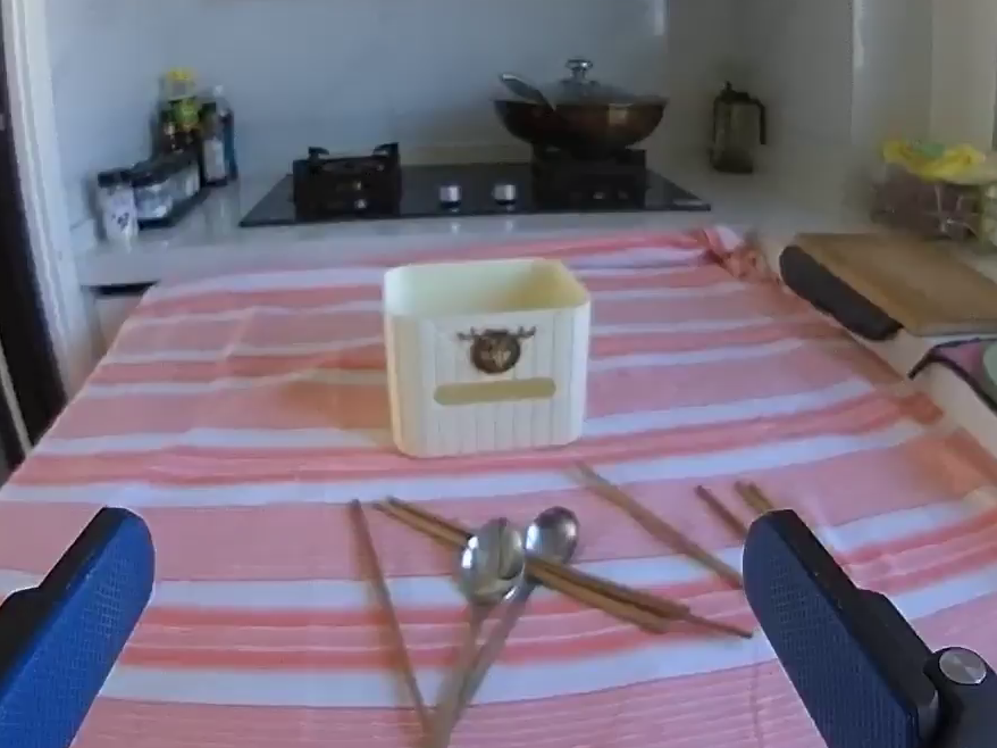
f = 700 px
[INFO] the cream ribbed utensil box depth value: 0.52m
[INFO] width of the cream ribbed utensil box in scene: 0.16m
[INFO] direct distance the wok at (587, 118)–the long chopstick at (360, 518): 0.81m
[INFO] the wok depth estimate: 1.09m
